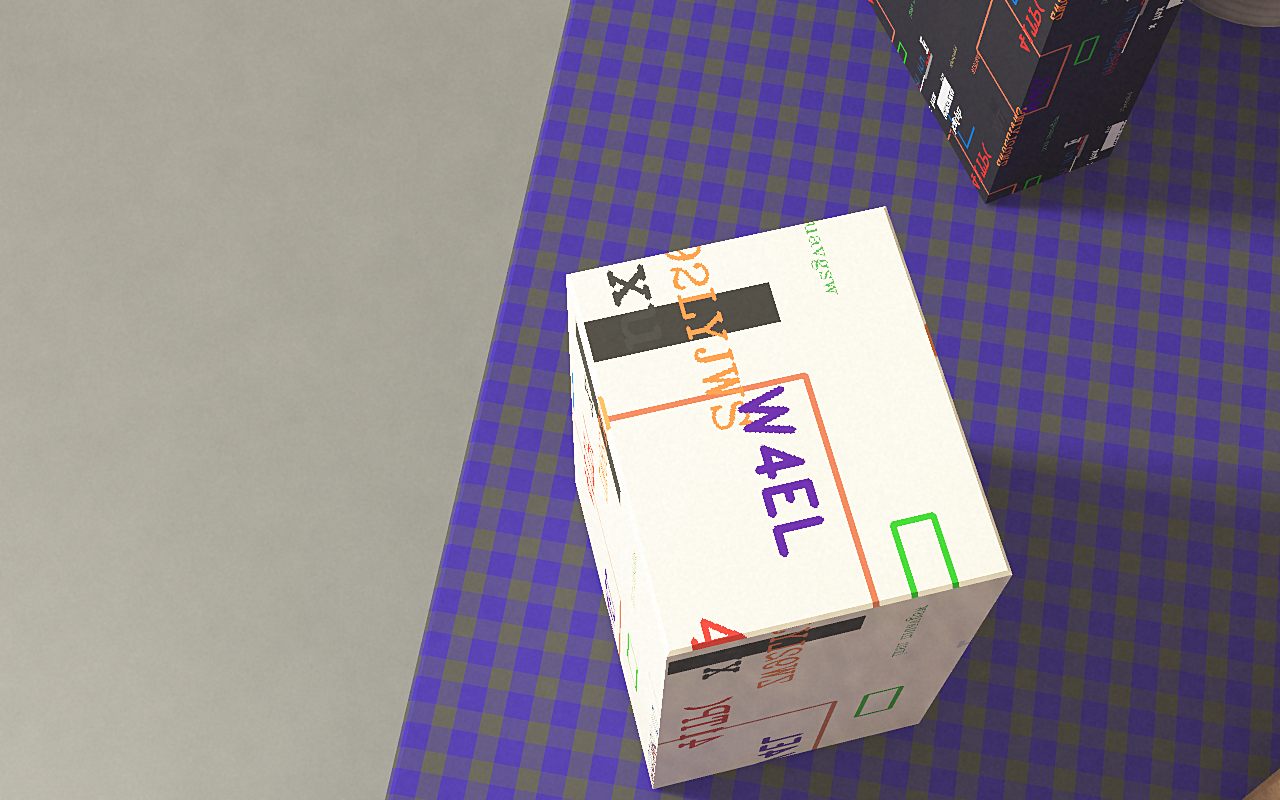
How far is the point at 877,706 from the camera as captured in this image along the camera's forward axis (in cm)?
41.6

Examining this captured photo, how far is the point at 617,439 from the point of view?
0.350 m

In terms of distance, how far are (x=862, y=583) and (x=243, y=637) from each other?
3.390ft

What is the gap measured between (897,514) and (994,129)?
166 millimetres

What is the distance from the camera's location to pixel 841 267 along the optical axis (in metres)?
0.365

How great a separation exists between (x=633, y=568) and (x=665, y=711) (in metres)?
0.032

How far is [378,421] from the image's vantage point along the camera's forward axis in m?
1.381

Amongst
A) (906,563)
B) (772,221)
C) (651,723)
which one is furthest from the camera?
(772,221)

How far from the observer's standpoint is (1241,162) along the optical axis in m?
0.509

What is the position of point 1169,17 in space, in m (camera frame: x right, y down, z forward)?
(0.126, -0.091, 0.448)

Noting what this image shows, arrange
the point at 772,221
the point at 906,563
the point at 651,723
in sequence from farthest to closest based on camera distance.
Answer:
the point at 772,221 > the point at 651,723 > the point at 906,563

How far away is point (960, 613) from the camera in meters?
0.358

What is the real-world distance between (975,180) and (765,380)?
0.556 ft

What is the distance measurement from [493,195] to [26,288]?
36.0 cm

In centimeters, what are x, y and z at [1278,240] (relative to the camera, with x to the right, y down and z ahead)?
(17.0, -4.2, 49.9)

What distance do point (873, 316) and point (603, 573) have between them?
0.368 feet

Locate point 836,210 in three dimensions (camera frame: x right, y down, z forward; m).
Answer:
(0.052, -0.051, 0.501)

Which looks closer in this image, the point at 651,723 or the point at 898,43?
the point at 651,723

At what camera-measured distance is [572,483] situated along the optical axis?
468mm

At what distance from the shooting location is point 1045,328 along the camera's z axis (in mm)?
488

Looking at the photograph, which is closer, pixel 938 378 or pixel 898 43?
pixel 938 378

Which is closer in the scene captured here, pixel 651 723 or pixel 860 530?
pixel 860 530

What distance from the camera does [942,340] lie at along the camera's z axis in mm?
486
